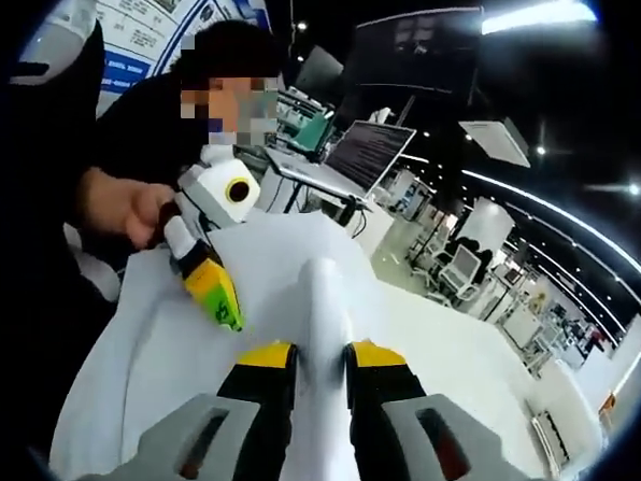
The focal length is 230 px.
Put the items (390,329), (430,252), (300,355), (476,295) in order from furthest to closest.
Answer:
(430,252) → (476,295) → (390,329) → (300,355)

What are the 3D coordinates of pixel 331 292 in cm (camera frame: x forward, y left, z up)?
(12.4, -0.6, -2.9)

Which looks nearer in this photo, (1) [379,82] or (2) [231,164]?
(2) [231,164]

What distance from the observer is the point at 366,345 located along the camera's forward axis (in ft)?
0.324

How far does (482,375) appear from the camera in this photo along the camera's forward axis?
363 mm

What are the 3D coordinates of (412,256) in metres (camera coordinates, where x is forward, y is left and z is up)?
(4.407, -1.896, -0.331)

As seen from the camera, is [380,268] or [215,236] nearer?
[215,236]

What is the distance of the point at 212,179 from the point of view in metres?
0.170

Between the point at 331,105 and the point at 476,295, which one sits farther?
the point at 476,295

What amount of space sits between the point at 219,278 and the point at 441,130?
4.836 metres

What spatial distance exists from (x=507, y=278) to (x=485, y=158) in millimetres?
2439

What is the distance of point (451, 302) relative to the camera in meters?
2.760

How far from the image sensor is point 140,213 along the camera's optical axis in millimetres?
163

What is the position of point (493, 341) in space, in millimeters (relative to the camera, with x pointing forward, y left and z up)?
(578, -621, -362)

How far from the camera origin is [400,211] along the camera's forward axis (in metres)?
5.288

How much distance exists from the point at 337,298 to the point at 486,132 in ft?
11.485

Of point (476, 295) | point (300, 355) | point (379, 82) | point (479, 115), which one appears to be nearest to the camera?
point (300, 355)

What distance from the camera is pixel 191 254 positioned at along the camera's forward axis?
0.133 m

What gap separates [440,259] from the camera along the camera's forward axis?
315.4 cm

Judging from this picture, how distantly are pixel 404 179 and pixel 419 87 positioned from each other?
511.7 centimetres

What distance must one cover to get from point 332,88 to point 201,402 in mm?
1609

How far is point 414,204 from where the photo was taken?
5088 millimetres

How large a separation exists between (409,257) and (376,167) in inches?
166.83
